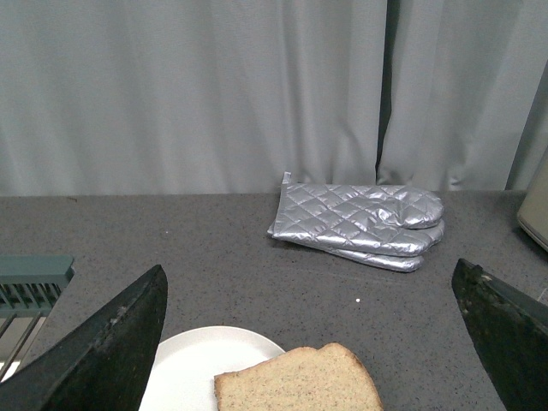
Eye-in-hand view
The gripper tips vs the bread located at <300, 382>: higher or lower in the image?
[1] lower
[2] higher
2
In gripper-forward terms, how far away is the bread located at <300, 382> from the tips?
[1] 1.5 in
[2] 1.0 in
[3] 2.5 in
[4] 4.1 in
4
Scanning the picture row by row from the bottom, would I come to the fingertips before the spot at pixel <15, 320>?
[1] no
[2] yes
1
